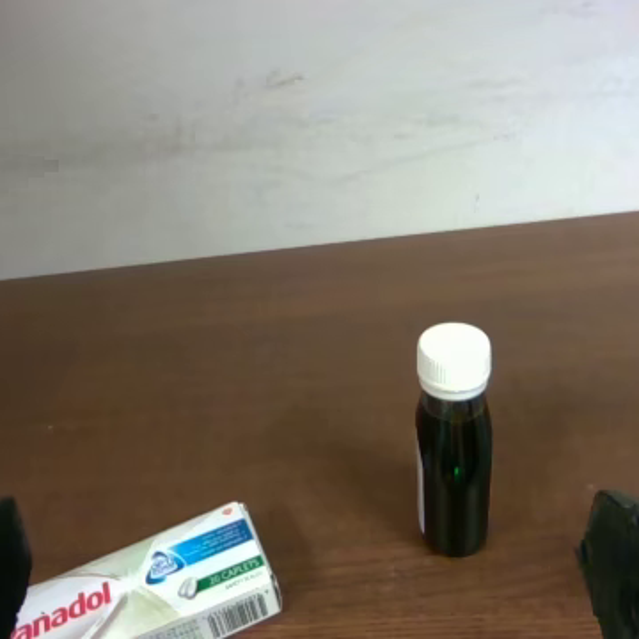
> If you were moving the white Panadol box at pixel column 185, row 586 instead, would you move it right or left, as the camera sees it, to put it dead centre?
right
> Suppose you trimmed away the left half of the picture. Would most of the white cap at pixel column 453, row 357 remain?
yes
